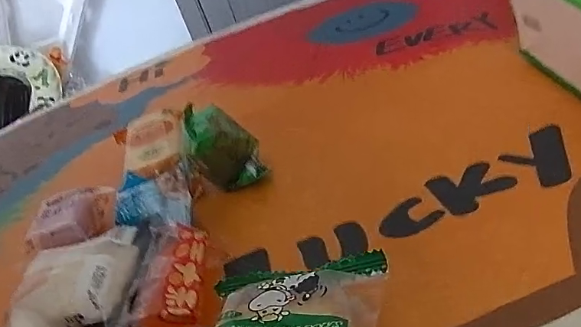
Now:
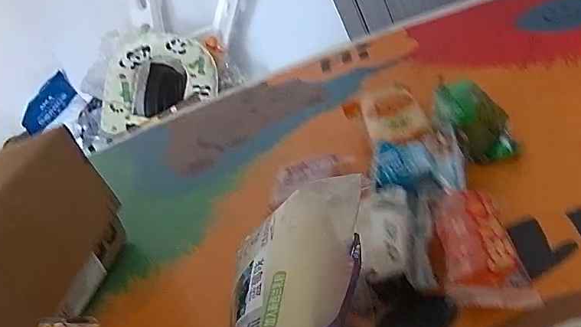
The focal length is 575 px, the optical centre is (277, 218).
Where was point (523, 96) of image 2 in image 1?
[290, 116]
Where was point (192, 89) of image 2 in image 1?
[37, 101]
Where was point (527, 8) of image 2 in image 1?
[323, 19]
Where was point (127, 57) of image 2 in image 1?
out of view
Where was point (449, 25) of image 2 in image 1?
[245, 39]
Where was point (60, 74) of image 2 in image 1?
out of view
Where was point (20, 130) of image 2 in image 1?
out of view
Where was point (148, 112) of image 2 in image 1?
out of view
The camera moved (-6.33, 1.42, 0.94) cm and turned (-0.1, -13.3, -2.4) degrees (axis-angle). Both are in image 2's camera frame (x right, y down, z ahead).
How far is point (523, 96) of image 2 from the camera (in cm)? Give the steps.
Same point in image 1: (290, 116)
Lens distortion: too large to triangulate
Depth by eye ≈ 33.4 cm
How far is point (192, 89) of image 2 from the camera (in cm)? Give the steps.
Same point in image 1: (37, 101)
Lens distortion: too large to triangulate
Depth by eye ≈ 174.4 cm
